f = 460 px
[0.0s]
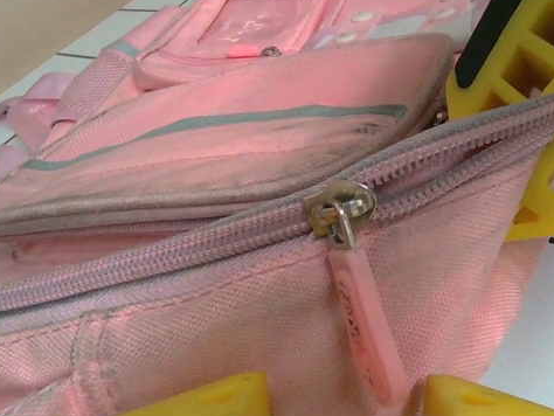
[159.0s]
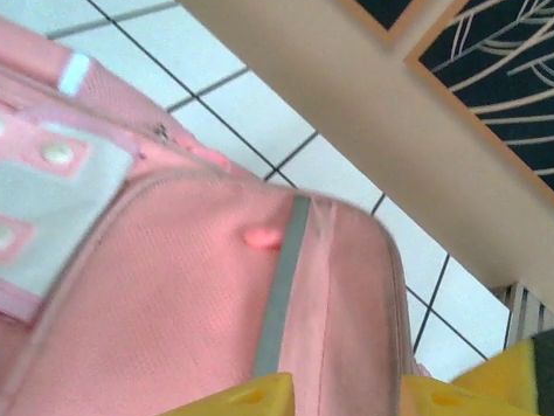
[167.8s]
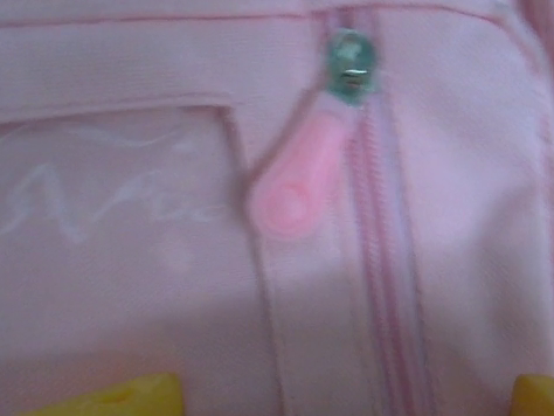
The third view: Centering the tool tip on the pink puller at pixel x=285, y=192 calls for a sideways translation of 0.012 m left.
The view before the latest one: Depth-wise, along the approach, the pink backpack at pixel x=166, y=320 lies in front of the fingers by 0.110 m.
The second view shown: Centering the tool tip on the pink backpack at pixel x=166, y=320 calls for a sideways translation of 0.085 m left.
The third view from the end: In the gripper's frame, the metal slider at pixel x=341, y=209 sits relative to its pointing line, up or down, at 0.039 m up.
